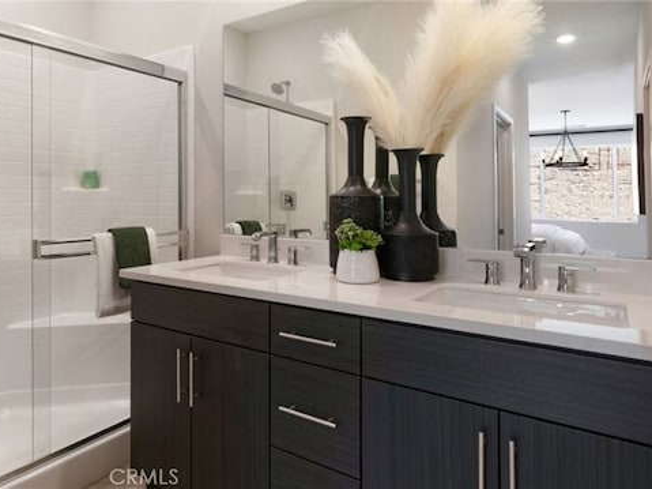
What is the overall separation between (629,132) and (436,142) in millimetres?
537

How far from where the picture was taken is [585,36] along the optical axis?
151 centimetres

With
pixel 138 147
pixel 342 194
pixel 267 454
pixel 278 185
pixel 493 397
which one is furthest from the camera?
pixel 138 147

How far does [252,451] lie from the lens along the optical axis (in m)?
1.41

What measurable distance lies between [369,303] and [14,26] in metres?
1.70

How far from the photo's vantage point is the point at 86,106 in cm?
250

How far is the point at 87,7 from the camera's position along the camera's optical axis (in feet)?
9.23

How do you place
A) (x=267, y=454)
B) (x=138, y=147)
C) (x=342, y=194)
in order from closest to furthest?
1. (x=267, y=454)
2. (x=342, y=194)
3. (x=138, y=147)

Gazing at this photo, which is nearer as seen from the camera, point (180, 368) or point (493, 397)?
point (493, 397)

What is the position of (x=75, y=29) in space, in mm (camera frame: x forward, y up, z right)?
(2761, 1253, -1458)

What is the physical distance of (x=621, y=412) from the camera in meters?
0.92

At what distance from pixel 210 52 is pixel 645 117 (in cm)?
176

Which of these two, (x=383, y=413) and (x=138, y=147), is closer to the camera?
(x=383, y=413)

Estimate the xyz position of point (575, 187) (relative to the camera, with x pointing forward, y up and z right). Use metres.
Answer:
(1.56, 0.17, 0.75)

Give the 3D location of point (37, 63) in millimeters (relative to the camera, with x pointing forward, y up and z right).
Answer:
(2107, 810, -1290)

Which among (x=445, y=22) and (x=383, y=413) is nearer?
(x=383, y=413)

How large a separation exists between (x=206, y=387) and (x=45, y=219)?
4.24 feet

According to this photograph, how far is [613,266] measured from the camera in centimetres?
148

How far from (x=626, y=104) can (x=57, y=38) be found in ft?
6.69

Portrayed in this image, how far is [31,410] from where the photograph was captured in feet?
6.90

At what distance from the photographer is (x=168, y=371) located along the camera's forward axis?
62.8 inches

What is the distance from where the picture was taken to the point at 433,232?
1629 millimetres

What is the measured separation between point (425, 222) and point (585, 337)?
31.6 inches
